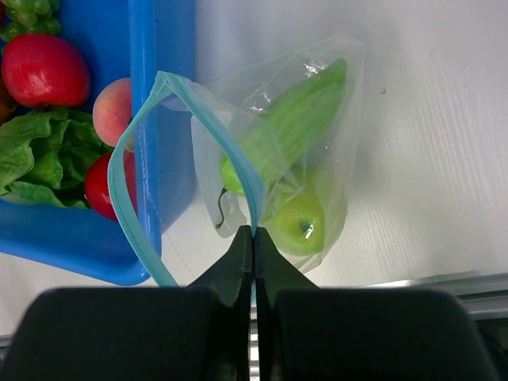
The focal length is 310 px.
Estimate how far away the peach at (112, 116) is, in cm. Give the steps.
True span ~ 5.8 cm
Edge pixels: (112, 82), (112, 145)
Span in the image = 145 - 82 = 63 px
Distance = focal length * true span / span in the image = 310 * 5.8 / 63 = 28.5 cm
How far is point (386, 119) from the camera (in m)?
0.28
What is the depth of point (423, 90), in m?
0.27
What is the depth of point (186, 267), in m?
0.40
